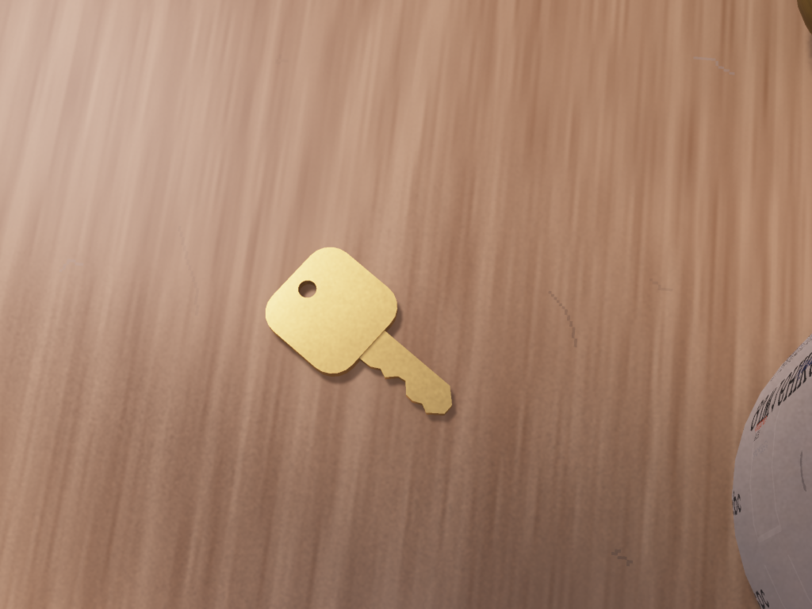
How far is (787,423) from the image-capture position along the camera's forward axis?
218mm

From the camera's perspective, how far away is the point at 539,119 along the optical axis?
0.29 m

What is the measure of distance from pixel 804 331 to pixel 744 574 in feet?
0.17

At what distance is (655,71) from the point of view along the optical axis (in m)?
0.29

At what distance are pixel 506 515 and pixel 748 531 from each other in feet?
0.16

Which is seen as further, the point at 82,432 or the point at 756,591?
the point at 82,432

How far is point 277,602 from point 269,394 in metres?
0.04

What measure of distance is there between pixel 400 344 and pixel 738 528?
3.05 inches

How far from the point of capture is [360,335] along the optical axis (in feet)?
0.90

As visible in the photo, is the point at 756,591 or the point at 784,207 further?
the point at 784,207

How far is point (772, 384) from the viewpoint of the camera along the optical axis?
0.817 ft

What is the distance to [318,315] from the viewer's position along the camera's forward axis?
27.4 centimetres

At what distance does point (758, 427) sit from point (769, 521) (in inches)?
0.86

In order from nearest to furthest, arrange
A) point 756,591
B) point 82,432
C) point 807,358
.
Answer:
point 807,358, point 756,591, point 82,432

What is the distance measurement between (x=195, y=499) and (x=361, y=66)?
10.4cm

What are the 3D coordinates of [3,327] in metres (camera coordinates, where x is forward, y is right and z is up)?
(0.279, -0.087, -0.005)

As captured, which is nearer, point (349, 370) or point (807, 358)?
point (807, 358)

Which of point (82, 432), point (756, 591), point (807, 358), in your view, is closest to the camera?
point (807, 358)

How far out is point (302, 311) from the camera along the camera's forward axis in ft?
0.90

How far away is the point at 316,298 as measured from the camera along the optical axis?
275 millimetres

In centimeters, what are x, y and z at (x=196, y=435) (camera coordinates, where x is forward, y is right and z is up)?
(27.0, -4.4, -2.7)

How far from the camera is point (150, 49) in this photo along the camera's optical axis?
298 millimetres

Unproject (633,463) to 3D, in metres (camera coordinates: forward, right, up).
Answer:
(0.266, 0.047, -0.033)
